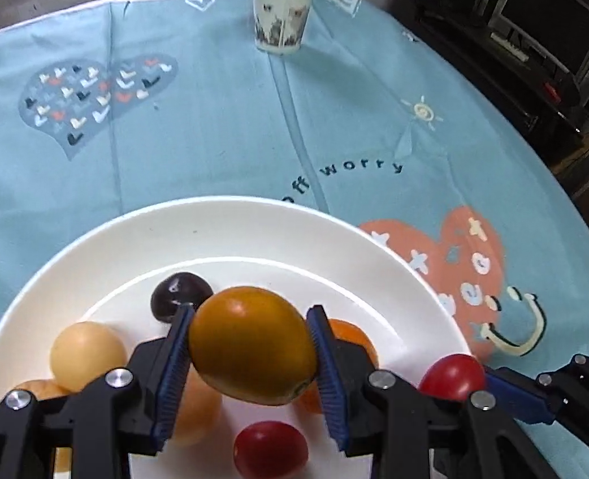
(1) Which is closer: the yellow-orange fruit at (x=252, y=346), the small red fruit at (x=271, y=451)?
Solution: yellow-orange fruit
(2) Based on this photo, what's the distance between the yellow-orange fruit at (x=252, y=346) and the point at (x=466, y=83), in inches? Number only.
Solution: 17.3
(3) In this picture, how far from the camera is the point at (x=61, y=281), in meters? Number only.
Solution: 0.147
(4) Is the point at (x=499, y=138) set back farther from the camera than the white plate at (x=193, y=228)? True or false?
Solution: true
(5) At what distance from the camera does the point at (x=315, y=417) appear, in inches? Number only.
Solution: 6.5
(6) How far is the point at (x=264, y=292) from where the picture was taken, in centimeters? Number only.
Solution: 10.5
